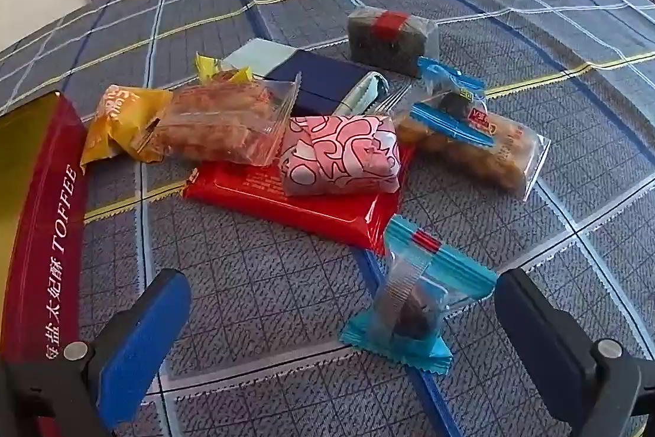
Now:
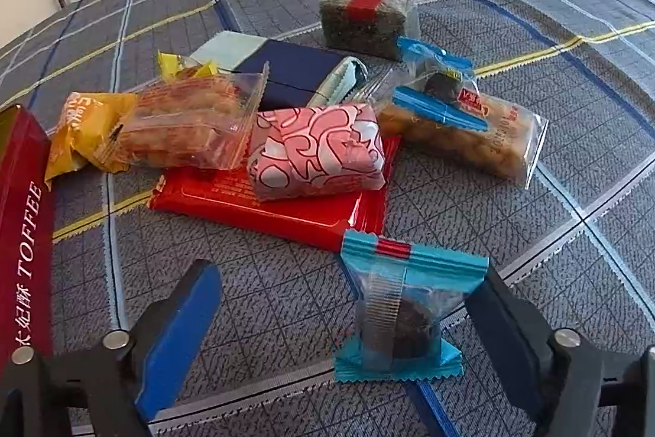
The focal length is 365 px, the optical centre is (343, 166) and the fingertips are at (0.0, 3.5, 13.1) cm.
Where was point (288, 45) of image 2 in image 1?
[317, 57]
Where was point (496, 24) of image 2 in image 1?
[510, 47]
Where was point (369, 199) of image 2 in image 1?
[384, 201]
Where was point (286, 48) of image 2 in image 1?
[315, 59]
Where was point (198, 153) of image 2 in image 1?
[234, 149]
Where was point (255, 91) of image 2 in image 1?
[288, 98]
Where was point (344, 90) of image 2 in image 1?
[366, 102]
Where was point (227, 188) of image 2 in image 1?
[257, 182]
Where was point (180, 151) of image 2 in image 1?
[217, 147]
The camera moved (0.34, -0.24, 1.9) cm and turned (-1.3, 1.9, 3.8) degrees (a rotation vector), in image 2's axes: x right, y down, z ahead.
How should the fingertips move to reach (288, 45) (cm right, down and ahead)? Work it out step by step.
Match in image 1: (317, 57)
Lens distortion: small
Without the rotation = (317, 57) rotated by (1.3, -1.9, -3.8) degrees = (297, 50)
Shift in x = 297 - 288 = 9 px, too small to triangulate
Depth ≈ 21.3 cm
Right of the camera ≈ -3.3 cm
Down from the camera ≈ -7.4 cm
Offset = (right, down, depth) - fingertips = (-3.3, -7.4, 21.3) - (0.0, 3.5, 13.1) = (-3.3, -10.9, 8.2) cm
Between the fingers? no
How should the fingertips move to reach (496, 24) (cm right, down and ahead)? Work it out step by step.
Match in image 1: (510, 47)
Lens distortion: too large to triangulate
Depth ≈ 24.7 cm
Right of the camera ≈ 11.8 cm
Down from the camera ≈ -10.9 cm
Offset = (right, down, depth) - fingertips = (11.8, -10.9, 24.7) - (0.0, 3.5, 13.1) = (11.8, -14.4, 11.6) cm
Between the fingers? no
